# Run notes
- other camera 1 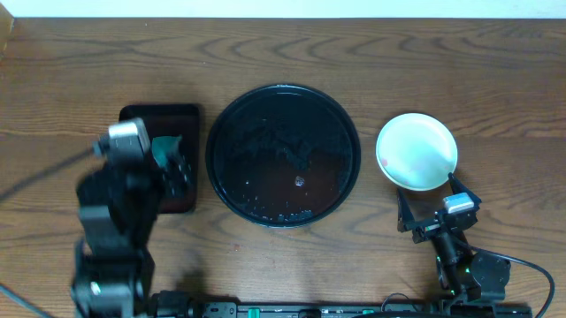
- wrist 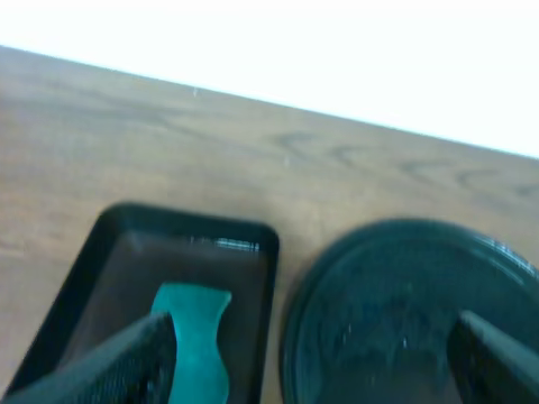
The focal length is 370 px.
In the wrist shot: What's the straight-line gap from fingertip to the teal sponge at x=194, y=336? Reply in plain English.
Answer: The teal sponge at x=194, y=336 is 26.4 centimetres away.
